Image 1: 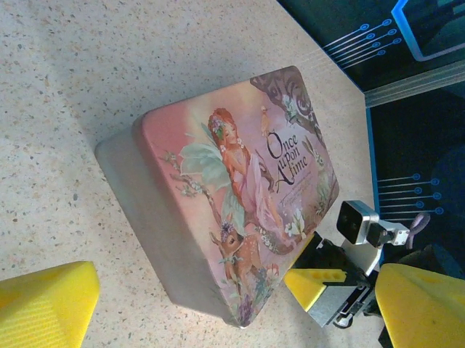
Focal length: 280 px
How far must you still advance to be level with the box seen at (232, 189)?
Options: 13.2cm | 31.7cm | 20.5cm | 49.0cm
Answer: 13.2cm
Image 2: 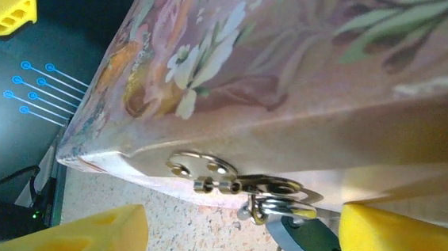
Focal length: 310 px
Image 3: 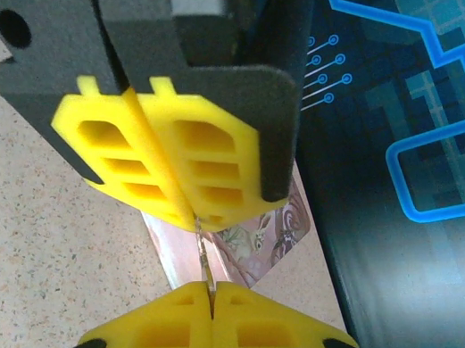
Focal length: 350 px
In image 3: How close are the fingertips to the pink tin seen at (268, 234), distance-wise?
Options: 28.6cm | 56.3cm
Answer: 28.6cm
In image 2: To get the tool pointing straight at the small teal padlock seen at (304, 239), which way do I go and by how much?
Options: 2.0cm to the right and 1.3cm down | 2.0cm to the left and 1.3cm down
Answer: 2.0cm to the right and 1.3cm down
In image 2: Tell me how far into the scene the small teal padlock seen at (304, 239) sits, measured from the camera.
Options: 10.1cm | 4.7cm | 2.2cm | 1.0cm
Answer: 10.1cm
